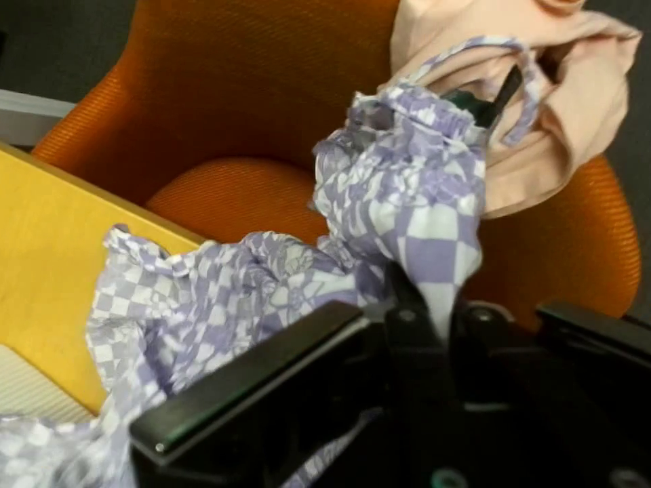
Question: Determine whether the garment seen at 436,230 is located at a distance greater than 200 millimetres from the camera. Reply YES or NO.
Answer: NO

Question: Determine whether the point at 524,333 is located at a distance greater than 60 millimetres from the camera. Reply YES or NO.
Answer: YES

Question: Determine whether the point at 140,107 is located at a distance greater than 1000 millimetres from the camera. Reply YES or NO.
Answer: NO

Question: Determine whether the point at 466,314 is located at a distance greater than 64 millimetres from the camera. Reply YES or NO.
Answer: YES

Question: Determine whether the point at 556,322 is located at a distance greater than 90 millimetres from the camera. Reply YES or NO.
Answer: YES

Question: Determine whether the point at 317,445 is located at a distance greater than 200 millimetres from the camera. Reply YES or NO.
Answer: NO

